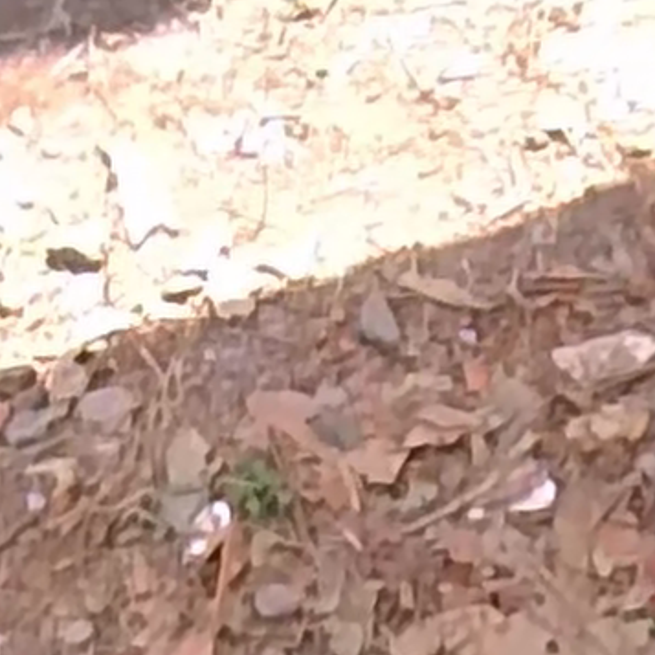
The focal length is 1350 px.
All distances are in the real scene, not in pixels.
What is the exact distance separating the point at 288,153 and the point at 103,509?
35.9 cm

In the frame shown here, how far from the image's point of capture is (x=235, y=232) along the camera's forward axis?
1.100 metres

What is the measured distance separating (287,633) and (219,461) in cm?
13.2

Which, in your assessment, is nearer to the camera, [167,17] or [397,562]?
[397,562]

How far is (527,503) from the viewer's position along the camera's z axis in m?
0.936

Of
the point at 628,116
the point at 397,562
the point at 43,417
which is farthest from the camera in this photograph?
the point at 628,116

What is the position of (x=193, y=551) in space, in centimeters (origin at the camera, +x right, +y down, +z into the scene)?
(-9.1, 15.2, 93.7)

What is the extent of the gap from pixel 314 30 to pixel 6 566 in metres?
0.567

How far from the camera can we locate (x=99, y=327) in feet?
3.475

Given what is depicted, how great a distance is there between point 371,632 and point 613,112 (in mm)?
510

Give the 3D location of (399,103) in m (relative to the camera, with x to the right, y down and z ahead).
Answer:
(0.064, -0.198, 1.185)

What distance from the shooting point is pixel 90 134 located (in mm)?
1188

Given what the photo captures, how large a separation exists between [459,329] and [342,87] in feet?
0.969

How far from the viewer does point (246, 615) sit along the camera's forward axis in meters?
0.912

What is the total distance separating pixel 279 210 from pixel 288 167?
50mm

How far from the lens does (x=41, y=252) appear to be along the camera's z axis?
1118mm

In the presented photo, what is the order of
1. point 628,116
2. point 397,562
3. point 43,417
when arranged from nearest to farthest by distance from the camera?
point 397,562, point 43,417, point 628,116

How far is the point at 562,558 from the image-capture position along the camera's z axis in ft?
2.982

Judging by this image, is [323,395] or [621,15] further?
[621,15]

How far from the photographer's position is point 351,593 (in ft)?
2.981

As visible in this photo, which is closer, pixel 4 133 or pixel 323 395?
pixel 323 395

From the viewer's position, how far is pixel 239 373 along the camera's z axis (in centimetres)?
102.4

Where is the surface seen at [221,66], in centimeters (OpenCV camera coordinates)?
(-9.7, -23.8, 122.5)
